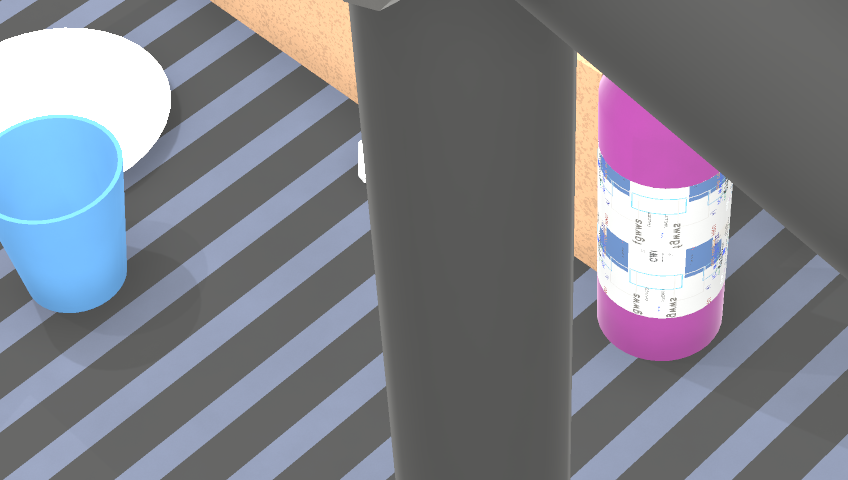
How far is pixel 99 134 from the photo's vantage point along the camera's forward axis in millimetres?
1247

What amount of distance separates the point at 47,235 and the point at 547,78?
665mm

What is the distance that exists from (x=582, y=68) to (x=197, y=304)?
29.3 cm

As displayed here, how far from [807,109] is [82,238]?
31.78 inches

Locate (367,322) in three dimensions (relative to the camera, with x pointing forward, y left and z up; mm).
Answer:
(1255, 35, -51)

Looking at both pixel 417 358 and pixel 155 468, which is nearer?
pixel 417 358

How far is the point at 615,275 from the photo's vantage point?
1184 mm

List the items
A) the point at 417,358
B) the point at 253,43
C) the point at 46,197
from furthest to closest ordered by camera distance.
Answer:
the point at 253,43 > the point at 46,197 > the point at 417,358

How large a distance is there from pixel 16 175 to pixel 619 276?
379 millimetres

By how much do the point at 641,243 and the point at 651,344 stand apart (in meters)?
0.088

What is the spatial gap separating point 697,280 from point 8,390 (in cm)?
41.8

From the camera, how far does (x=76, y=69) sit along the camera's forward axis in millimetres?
1414

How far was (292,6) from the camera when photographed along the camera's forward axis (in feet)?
4.508

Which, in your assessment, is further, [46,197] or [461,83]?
[46,197]

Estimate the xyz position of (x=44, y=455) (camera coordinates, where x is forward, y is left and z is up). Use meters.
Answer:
(1.202, 0.223, -0.126)

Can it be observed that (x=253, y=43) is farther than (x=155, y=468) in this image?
Yes

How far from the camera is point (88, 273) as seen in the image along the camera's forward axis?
1245mm

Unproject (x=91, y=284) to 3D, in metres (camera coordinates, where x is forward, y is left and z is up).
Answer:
(1.255, 0.204, -0.027)

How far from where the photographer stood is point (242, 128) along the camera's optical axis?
1374 mm

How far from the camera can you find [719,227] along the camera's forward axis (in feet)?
3.785

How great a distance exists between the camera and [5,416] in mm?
1223

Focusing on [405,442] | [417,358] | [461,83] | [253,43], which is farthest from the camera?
[253,43]

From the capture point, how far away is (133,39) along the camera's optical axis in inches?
56.70
